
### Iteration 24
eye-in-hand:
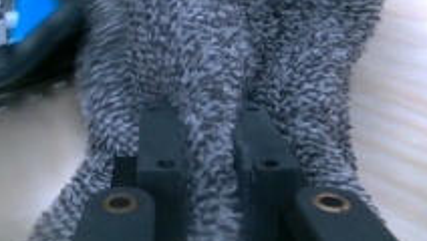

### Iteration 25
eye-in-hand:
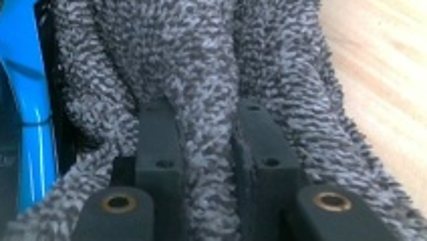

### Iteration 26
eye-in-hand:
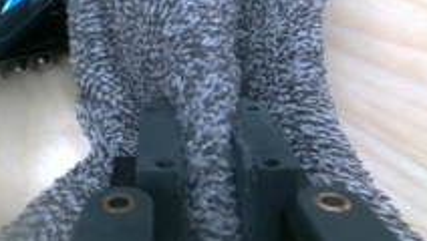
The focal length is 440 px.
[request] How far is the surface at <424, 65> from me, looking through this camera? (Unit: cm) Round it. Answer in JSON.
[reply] {"answer_cm": 15}
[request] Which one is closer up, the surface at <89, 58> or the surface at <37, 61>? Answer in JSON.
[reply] {"answer": "surface at <89, 58>"}
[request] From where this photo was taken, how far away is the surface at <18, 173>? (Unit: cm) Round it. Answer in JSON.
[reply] {"answer_cm": 13}
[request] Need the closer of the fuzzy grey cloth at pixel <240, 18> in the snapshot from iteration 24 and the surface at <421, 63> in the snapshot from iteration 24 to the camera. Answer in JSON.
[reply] {"answer": "fuzzy grey cloth at pixel <240, 18> in the snapshot from iteration 24"}
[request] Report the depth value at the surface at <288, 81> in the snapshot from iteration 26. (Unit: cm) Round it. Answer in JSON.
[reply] {"answer_cm": 10}
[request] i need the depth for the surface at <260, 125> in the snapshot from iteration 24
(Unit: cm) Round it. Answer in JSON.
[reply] {"answer_cm": 9}
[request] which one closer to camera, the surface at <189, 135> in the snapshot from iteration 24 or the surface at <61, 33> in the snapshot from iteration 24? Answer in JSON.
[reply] {"answer": "surface at <189, 135> in the snapshot from iteration 24"}
